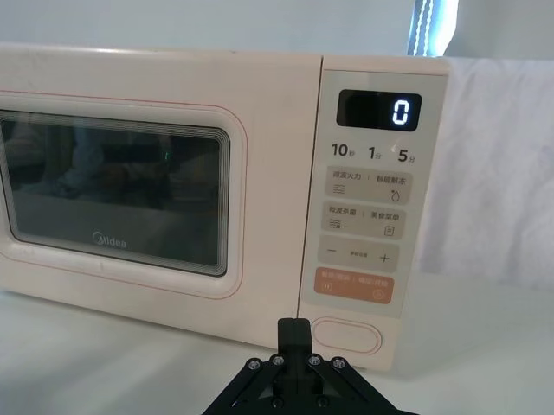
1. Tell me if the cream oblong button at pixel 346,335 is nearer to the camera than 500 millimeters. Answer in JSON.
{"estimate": true}
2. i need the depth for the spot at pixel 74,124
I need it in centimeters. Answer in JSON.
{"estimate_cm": 28.1}
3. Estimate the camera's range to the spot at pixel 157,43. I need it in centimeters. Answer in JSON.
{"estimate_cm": 70.8}
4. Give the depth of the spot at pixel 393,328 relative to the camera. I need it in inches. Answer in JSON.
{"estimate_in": 10.5}
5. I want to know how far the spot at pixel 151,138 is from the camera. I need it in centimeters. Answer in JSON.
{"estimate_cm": 27.2}
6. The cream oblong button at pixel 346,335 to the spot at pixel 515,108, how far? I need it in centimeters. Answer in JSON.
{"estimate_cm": 41.1}
